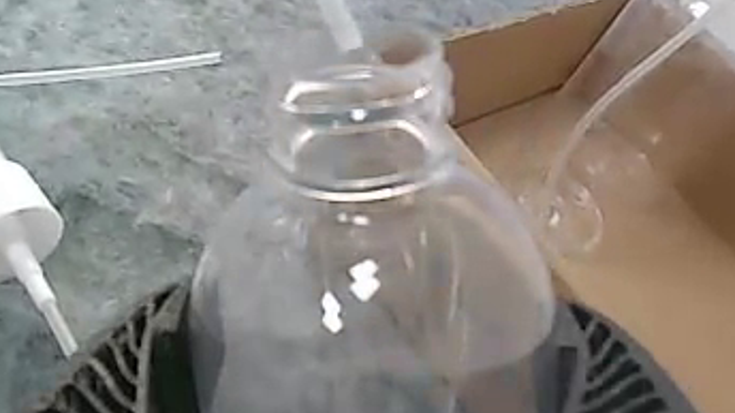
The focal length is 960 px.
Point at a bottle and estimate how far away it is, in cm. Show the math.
Position in the image: (372, 309)
Endpoints: (193, 335), (552, 327)
Span in the image = √((552 − 193)² + (335 − 327)²) = 359 px
Physical span ≈ 4.3 cm
Distance from the camera = focal length × physical span / span in the image = 960 × 4.3 / 359 = 11.5 cm
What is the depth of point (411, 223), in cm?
11.0
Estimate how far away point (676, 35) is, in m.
0.282
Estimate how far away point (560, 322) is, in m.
0.117
